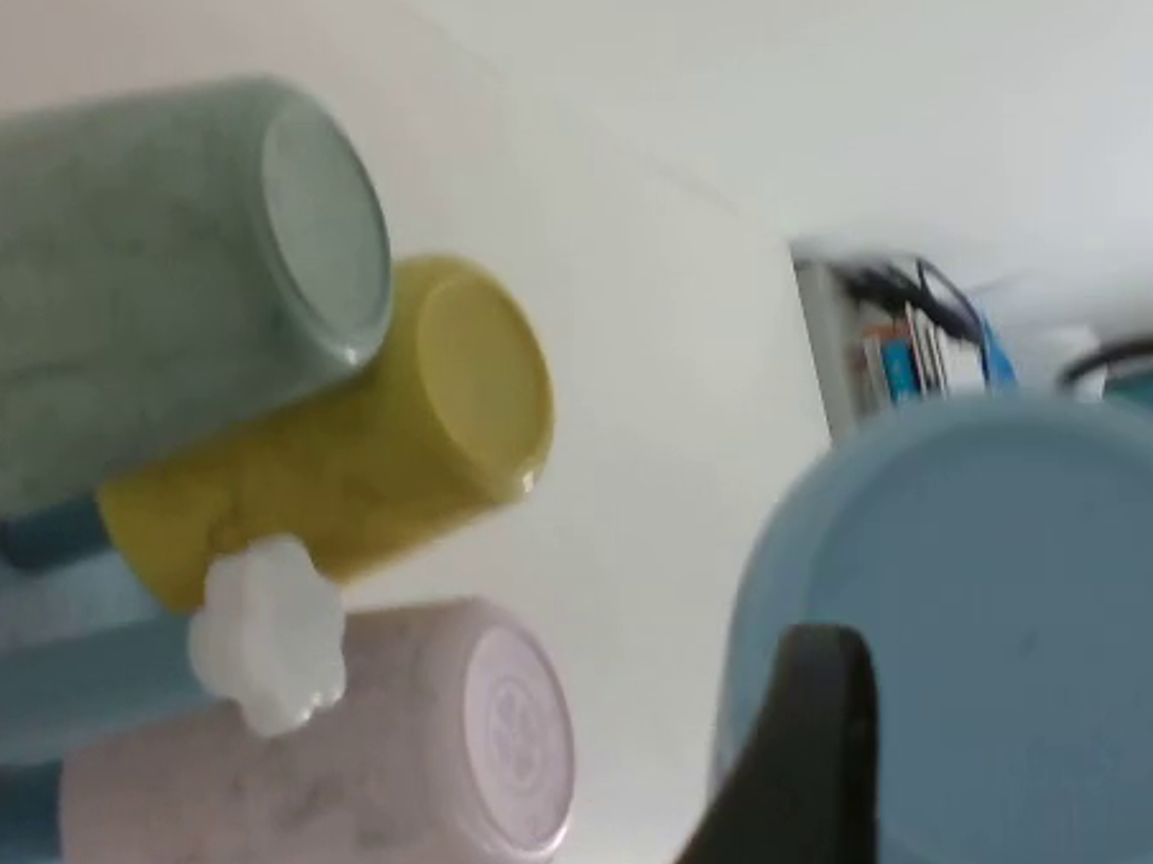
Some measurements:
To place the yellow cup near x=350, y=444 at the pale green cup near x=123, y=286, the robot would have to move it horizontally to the left in the image.
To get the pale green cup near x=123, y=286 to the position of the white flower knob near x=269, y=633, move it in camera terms 3 centimeters right, 6 centimeters down and 1 centimeter back.
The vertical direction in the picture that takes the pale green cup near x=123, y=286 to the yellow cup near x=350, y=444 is down.
